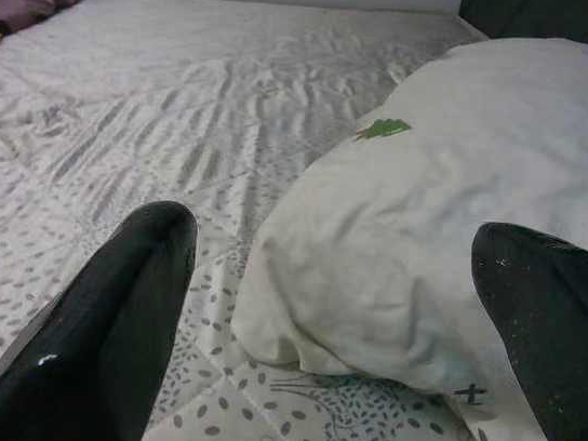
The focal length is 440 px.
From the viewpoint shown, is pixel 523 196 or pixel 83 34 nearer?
pixel 523 196

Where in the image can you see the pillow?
(479, 216)

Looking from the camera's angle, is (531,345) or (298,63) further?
(298,63)

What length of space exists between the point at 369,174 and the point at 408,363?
124mm

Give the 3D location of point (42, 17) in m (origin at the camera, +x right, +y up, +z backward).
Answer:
(-0.588, 0.475, -1.029)

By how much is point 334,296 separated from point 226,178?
28.4cm

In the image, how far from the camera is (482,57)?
428 mm

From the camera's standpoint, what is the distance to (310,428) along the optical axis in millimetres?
291

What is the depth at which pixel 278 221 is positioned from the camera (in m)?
0.321

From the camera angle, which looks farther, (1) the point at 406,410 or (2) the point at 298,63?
(2) the point at 298,63

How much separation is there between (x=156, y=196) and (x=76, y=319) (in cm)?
44.7

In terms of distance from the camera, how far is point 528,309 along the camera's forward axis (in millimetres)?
81

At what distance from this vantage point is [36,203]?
0.467 metres

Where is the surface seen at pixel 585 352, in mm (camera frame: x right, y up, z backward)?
(44, -20, -66)

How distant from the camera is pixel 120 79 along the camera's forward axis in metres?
0.763

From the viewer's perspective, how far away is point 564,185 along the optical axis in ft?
0.823

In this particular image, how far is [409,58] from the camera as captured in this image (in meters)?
0.971

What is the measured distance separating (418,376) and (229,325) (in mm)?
155
